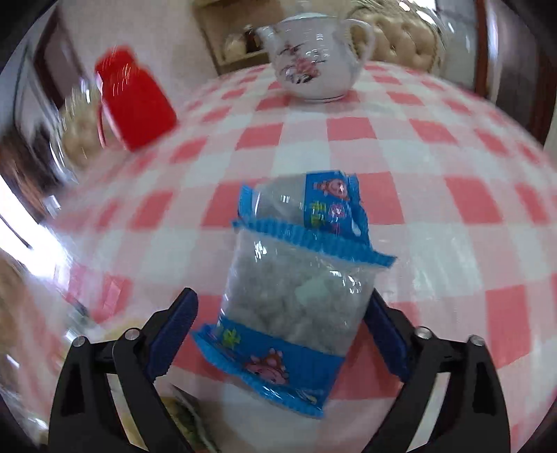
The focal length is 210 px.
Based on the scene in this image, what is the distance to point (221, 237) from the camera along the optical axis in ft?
0.542

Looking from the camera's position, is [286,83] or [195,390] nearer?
[195,390]

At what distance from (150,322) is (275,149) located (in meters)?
0.201

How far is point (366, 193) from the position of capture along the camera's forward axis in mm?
158

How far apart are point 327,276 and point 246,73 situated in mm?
706

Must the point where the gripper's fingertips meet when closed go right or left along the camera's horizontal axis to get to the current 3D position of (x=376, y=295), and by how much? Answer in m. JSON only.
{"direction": "right", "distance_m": 0.047}

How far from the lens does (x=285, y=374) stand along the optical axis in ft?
0.272

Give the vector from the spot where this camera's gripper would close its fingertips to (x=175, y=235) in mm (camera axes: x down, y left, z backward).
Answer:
(-33, 95, -50)

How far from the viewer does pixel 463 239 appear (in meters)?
0.113

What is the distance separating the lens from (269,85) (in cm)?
38.4

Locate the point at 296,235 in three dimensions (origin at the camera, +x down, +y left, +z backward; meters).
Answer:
(0.002, -0.008, -0.098)

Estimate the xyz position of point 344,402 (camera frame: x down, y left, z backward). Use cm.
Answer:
(8.9, -3.4, -8.2)

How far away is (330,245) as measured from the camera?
94mm

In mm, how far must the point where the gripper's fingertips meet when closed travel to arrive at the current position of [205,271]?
60

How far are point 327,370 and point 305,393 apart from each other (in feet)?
0.054

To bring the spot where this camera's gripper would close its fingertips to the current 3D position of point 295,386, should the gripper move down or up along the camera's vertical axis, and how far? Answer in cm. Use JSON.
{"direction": "down", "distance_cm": 3.5}

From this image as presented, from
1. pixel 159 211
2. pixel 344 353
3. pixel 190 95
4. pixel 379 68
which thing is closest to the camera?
pixel 344 353

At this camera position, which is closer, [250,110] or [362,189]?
[362,189]

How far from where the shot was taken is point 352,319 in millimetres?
85

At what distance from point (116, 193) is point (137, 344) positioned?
0.323 metres

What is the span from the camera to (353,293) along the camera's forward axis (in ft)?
0.286

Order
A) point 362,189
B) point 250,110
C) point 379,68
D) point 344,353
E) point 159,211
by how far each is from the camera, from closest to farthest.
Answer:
point 344,353 → point 362,189 → point 159,211 → point 250,110 → point 379,68

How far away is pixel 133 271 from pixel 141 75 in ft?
1.208

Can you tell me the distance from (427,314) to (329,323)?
0.218ft

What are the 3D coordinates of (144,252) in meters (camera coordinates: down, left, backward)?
(0.020, 0.130, -0.177)

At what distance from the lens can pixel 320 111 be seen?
0.258 meters
